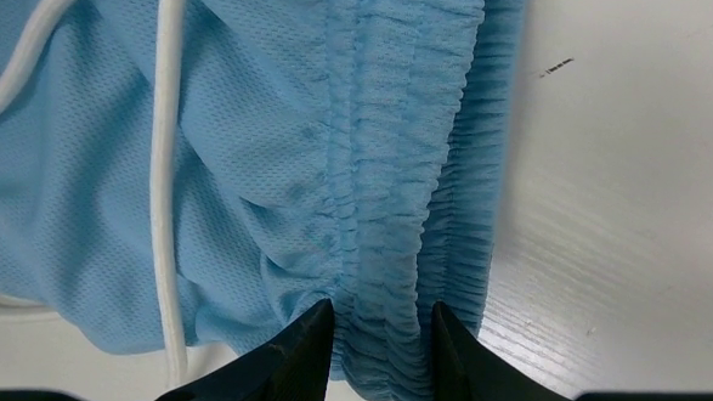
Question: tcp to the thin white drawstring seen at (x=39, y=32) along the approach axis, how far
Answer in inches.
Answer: ~2.5 inches

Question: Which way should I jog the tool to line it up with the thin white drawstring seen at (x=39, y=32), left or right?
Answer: Left

